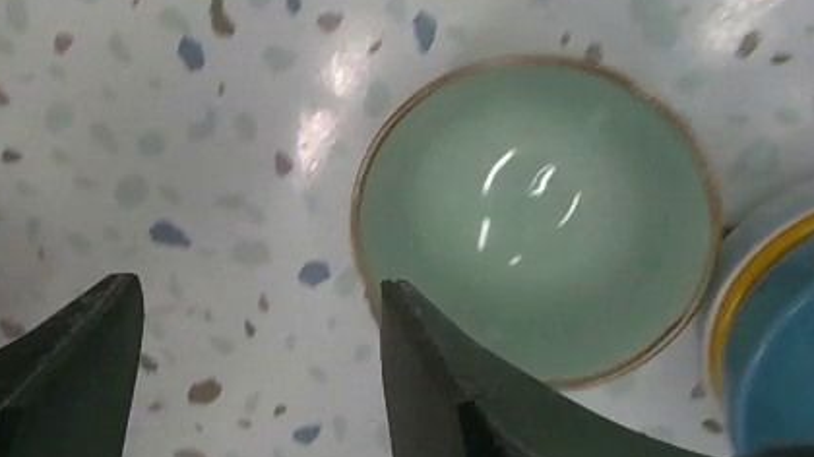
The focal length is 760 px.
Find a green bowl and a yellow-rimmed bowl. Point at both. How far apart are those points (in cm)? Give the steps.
Green bowl: at (541, 196), depth ≈ 31.2 cm
Yellow-rimmed bowl: at (807, 208), depth ≈ 21.7 cm
Difference across the image ≈ 4.7 cm
Depth difference = 31.2 - 21.7 = 9.5 cm
Distance = √(difference across the image² + depth difference²) = √(4.7² + 9.5²) = 10.6 cm
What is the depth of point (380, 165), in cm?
26.5
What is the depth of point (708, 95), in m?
0.285
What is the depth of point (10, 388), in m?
0.087
